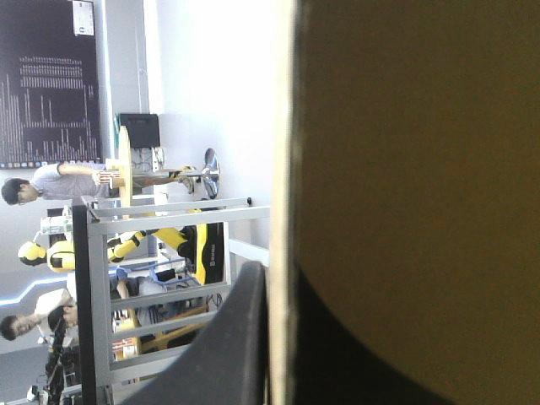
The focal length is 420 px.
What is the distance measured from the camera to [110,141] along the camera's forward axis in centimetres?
537.1

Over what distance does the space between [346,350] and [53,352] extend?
8.592 feet

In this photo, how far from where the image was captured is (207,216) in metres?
1.85

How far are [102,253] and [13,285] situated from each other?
430.8 centimetres

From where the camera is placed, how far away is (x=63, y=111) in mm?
5146

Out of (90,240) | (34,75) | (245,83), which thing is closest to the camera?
(90,240)

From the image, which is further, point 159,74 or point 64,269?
point 159,74

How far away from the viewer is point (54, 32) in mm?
5007

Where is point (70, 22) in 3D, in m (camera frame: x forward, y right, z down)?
(5.066, -2.358, -1.920)

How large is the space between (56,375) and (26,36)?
4.32 m

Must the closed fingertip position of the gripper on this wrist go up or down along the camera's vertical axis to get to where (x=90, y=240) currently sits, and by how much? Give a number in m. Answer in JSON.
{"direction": "down", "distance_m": 0.181}

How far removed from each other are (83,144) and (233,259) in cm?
324.7

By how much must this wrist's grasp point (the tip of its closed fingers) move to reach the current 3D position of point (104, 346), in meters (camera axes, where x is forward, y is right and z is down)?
(1.472, -0.616, 0.591)

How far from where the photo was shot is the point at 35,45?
4.94 m

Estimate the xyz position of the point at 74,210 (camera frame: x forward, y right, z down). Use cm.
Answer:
(148.2, -67.7, 10.1)

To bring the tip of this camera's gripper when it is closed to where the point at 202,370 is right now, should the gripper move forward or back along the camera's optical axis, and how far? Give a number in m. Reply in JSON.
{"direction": "back", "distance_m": 0.052}

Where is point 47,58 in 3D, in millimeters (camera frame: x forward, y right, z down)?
(5008, -2601, -1466)

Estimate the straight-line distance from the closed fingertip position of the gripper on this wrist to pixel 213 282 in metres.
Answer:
3.42

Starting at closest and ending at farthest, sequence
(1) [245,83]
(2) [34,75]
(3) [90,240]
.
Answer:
(3) [90,240] → (1) [245,83] → (2) [34,75]

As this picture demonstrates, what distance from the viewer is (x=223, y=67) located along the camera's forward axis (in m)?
3.01

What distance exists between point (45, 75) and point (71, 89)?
308mm

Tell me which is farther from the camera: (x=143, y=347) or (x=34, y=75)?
(x=34, y=75)

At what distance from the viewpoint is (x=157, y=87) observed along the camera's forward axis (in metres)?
5.46

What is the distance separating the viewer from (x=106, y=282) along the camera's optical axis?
1.63 m

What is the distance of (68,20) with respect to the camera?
5.05 m

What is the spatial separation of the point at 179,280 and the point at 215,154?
172.6cm

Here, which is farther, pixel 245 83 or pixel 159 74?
pixel 159 74
